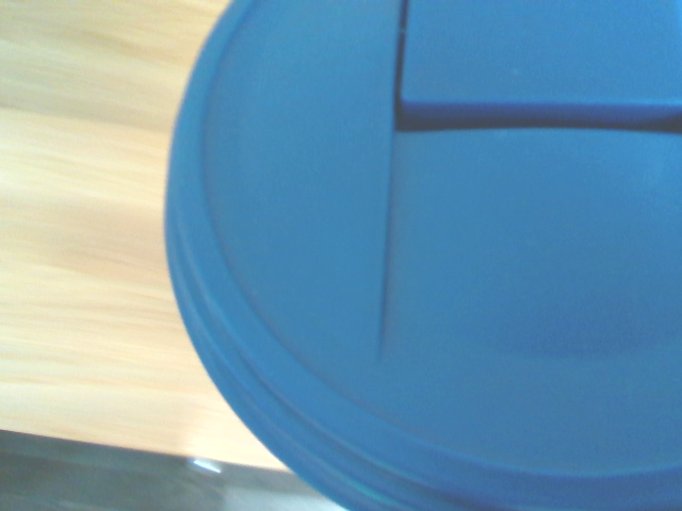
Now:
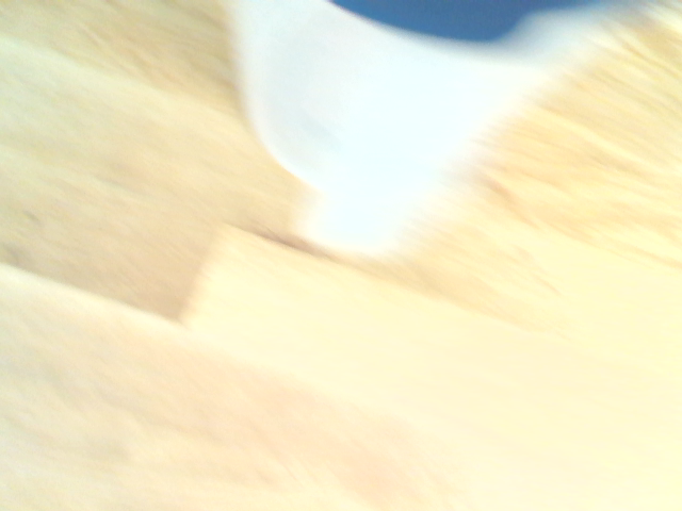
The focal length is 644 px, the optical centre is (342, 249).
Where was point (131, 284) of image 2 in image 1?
out of view
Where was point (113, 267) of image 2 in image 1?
out of view
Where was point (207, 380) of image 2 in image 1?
out of view
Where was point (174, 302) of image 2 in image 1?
out of view
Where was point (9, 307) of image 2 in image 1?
out of view
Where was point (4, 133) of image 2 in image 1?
out of view
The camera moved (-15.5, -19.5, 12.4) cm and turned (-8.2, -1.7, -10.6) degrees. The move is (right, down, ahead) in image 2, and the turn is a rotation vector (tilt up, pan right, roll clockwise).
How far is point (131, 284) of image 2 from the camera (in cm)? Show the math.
Same point in image 1: out of view, so can't triangulate
Depth by eye ~ 30.0 cm
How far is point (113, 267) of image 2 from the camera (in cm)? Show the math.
Same point in image 1: out of view, so can't triangulate
Depth by eye ~ 29.8 cm
